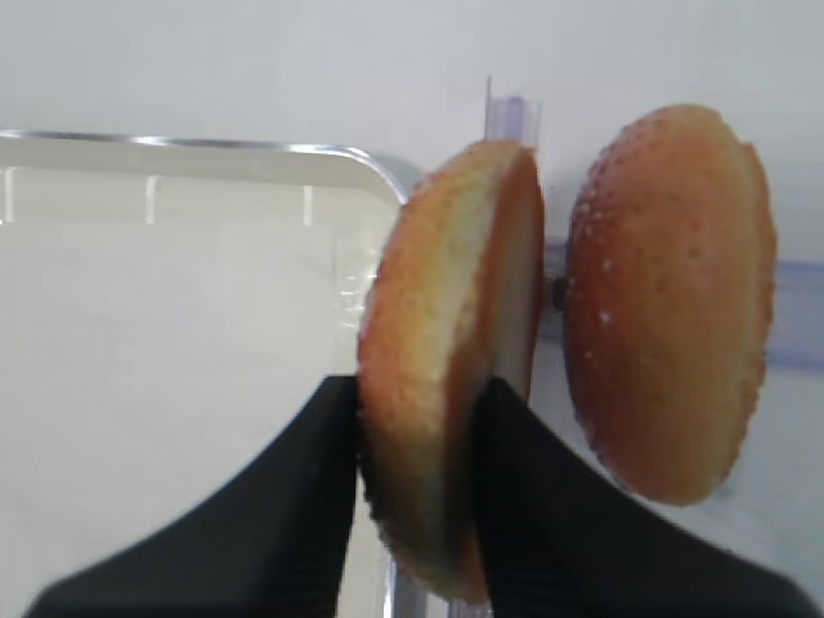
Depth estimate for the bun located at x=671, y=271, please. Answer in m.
0.120 m

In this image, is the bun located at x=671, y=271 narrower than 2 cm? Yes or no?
no

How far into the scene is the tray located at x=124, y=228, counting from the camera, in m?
0.246 m

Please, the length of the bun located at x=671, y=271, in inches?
3.4 in

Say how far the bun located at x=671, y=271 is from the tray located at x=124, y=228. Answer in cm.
20.6 cm

